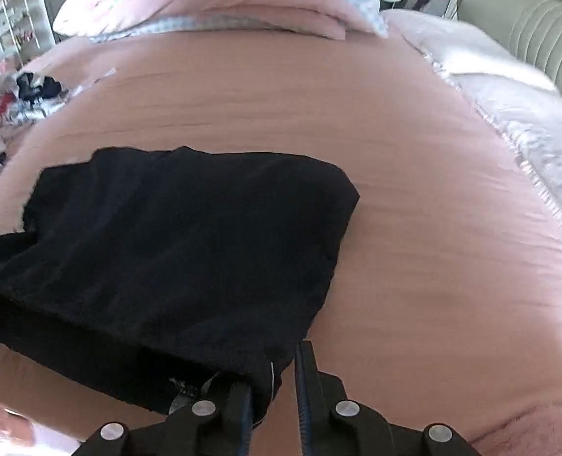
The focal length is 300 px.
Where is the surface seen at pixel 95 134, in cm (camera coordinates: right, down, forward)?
(-28.1, -15.5, 39.1)

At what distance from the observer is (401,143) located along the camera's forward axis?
0.38 metres

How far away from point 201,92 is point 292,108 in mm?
155

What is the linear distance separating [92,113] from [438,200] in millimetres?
547

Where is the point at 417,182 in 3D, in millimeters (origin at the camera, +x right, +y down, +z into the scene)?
(161, -59, 336)

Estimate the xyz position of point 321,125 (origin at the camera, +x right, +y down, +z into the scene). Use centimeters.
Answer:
(5.3, -14.0, 39.3)

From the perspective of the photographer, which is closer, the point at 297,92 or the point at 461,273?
the point at 461,273

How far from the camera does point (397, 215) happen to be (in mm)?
300

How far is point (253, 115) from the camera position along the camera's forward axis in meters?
0.40

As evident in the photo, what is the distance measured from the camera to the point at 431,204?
314mm

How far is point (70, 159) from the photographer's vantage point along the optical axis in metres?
0.36

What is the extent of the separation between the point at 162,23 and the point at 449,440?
931 mm

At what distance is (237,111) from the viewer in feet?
1.35

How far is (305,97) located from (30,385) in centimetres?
50.2

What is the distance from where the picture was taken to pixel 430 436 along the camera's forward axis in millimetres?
61

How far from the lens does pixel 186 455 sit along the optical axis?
5.4 cm

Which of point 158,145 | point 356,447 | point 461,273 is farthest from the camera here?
point 158,145

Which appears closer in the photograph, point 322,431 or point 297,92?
point 322,431

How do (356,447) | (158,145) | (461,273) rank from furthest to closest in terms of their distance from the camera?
(158,145) > (461,273) > (356,447)

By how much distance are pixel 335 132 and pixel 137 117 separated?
0.960ft

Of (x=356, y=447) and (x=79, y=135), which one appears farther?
(x=79, y=135)

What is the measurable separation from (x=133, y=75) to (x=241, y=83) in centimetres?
24.8

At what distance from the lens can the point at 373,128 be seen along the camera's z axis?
39.7 centimetres
